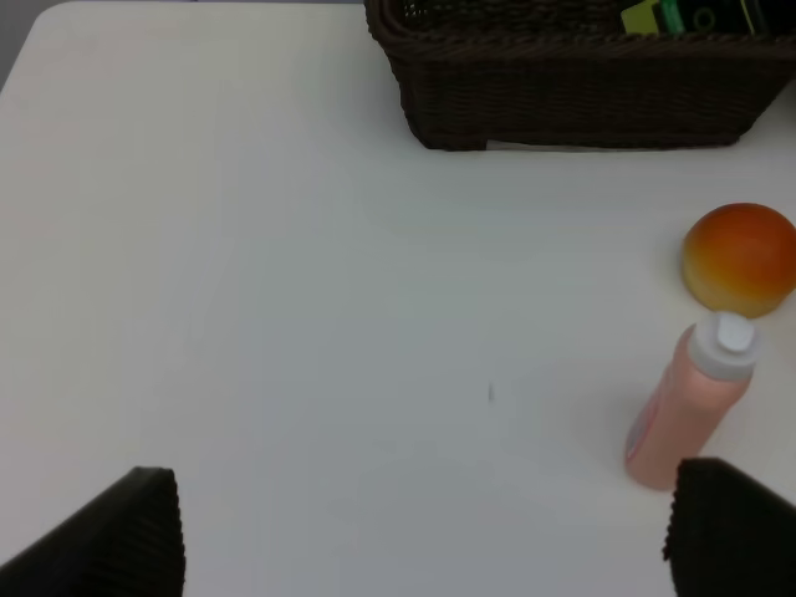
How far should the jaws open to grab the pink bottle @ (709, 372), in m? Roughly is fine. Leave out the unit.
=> 0.03
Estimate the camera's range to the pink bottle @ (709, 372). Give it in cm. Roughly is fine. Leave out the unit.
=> 30
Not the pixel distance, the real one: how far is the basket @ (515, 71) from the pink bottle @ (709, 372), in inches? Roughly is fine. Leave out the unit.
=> 10
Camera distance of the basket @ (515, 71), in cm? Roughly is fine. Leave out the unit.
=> 48
